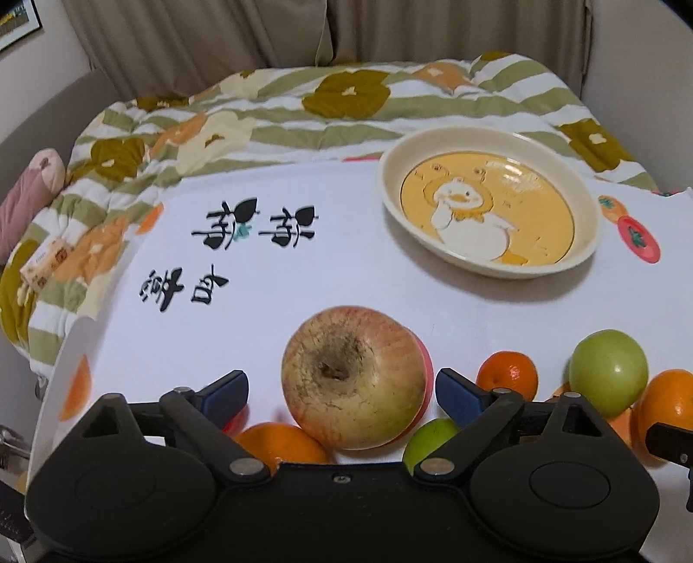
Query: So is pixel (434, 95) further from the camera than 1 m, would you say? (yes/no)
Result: no
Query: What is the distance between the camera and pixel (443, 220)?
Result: about 0.247 m
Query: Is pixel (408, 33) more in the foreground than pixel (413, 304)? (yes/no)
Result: no
